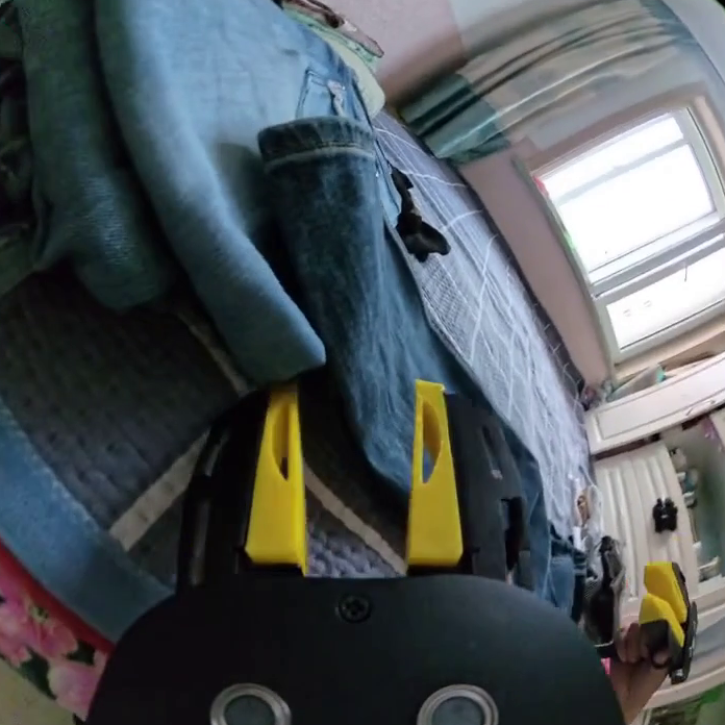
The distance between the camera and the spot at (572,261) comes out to 1.59 meters.
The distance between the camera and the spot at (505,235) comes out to 1.73 meters.
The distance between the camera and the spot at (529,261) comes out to 1.74 meters.
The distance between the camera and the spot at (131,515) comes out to 0.08 meters.
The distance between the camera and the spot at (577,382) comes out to 1.95 meters.
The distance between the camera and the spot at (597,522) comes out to 0.78 meters.
